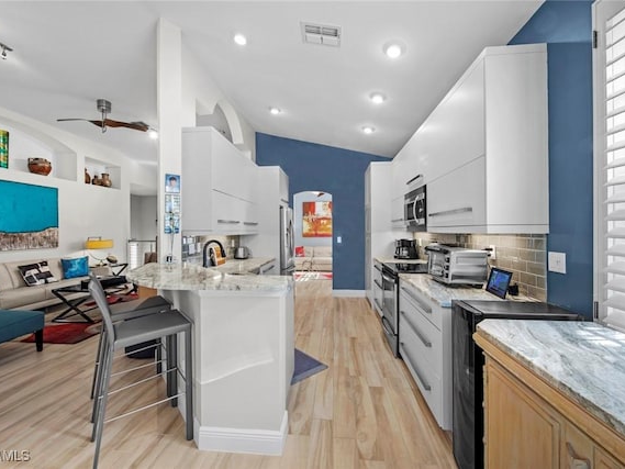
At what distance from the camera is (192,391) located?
1.82 m

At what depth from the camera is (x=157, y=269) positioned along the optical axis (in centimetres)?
213

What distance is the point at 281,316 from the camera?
5.63 feet

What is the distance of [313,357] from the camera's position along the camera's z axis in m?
3.05

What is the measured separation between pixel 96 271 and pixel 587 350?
6586 millimetres

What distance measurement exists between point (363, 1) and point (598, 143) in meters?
1.72

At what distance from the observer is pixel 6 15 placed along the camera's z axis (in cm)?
256

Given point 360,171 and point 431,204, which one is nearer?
point 431,204

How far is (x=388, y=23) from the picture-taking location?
2.35 meters

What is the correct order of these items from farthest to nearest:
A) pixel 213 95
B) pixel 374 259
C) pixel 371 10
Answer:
pixel 374 259 → pixel 213 95 → pixel 371 10

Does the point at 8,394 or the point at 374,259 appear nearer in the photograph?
the point at 8,394

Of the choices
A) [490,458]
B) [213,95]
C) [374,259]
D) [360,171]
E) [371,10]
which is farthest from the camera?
[360,171]

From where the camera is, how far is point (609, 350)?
3.51 feet

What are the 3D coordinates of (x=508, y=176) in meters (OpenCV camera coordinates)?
(1.11, -0.33, 1.79)

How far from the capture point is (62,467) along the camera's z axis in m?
1.60

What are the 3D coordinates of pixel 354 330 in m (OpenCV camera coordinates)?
(0.52, 1.21, 3.93)

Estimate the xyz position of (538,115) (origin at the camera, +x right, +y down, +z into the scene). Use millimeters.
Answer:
(1277, -671, 1777)

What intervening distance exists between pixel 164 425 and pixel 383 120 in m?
4.07

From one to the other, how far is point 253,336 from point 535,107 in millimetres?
2049

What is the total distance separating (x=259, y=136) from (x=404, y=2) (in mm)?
4346

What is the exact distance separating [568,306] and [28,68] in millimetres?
5305

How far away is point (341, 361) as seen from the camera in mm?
2969

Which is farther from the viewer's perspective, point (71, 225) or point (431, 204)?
point (71, 225)
